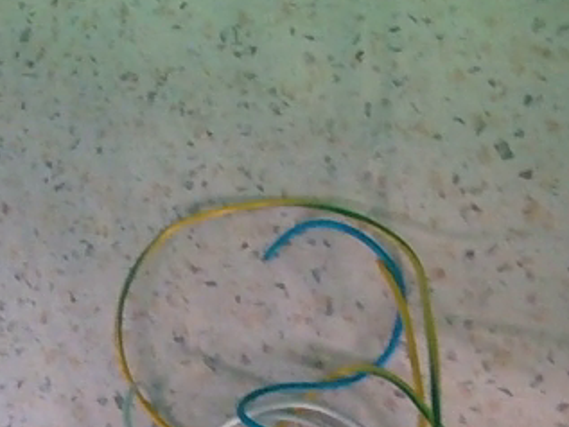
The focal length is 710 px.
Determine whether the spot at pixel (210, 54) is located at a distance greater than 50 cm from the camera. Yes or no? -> No.
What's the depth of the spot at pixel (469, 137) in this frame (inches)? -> It's about 6.5 in away.
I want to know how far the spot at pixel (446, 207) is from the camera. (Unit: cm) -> That's 16.5 cm.
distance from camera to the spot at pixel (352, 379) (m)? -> Close to 0.165 m.
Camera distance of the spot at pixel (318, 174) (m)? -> About 0.180 m from the camera.
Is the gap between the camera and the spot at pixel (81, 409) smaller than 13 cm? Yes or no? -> No.
